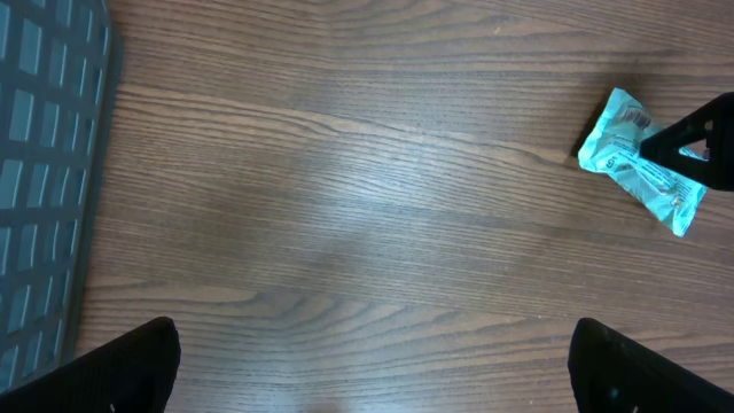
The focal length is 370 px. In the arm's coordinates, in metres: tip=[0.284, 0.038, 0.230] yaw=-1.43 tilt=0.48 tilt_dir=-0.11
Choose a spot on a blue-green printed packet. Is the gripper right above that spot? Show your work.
Blue-green printed packet: pixel (671, 194)
Where the gripper would land: (332, 247)
Offset right in the image ≈ 0.295 m
Offset up in the image ≈ 0.049 m
Image right, in the arm's axes = (cos(yaw), sin(yaw)) = (cos(-1.43), sin(-1.43)) = (0.140, -0.990)
Image up, in the arm's axes = (-sin(yaw), cos(yaw)) = (0.990, 0.140)
Move = offset right * image right + offset up * image up = 0.295 * (0.140, -0.990) + 0.049 * (0.990, 0.140) = (0.090, -0.285) m
Target = tip + move = (0.284, 0.038) + (0.090, -0.285) = (0.374, -0.247) m
Distance to move = sqrt(0.090^2 + (-0.285)^2) = 0.299 m
Lined up (within 0.02 m)? 0.299 >= 0.02, so no
